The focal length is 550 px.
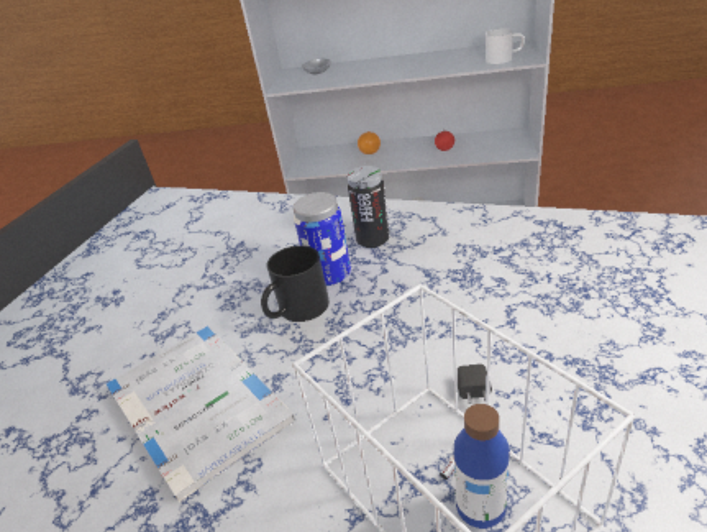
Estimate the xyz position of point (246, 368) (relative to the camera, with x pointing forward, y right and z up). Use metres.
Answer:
(0.742, -0.146, -0.140)

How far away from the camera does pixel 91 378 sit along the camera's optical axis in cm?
79.1

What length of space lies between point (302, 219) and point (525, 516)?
55.1 centimetres

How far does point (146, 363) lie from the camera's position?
30.67 inches

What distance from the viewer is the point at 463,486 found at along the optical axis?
504mm

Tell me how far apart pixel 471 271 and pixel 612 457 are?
364mm

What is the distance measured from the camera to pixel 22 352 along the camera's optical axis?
2.835ft

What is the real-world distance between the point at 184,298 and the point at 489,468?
0.616 meters

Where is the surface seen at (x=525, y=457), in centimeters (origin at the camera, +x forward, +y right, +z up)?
(59.0, 18.8, -20.9)

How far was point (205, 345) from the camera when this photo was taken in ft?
2.601

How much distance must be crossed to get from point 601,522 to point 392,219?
0.637 m

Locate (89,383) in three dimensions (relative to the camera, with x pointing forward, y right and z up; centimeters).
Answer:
(78.3, -38.2, -17.0)

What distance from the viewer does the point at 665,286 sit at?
2.557ft

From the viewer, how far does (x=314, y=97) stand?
2067 mm

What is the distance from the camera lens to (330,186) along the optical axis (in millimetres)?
2277

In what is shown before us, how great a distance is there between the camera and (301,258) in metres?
0.853

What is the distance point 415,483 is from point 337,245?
19.62 inches
